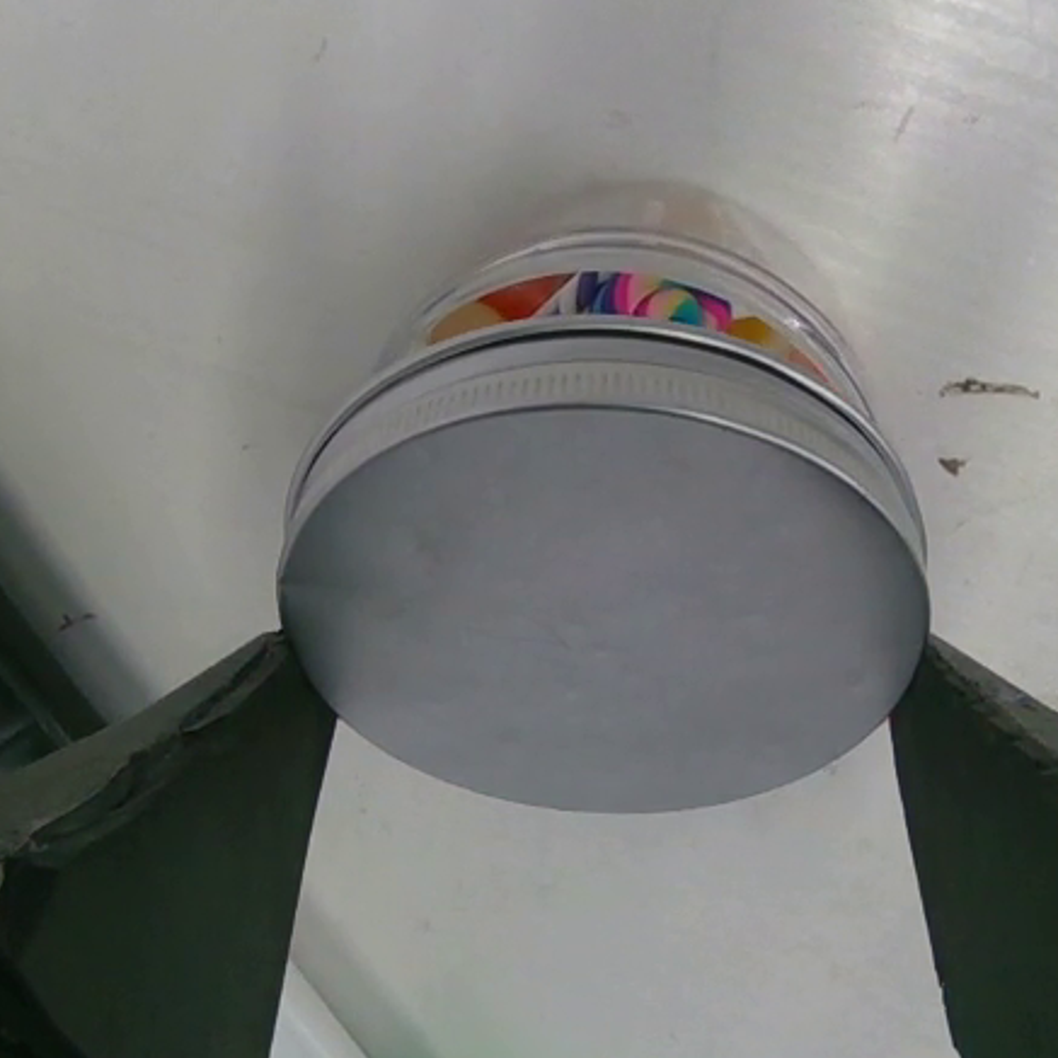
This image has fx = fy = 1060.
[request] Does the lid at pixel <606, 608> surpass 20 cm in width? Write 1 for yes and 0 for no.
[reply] 0
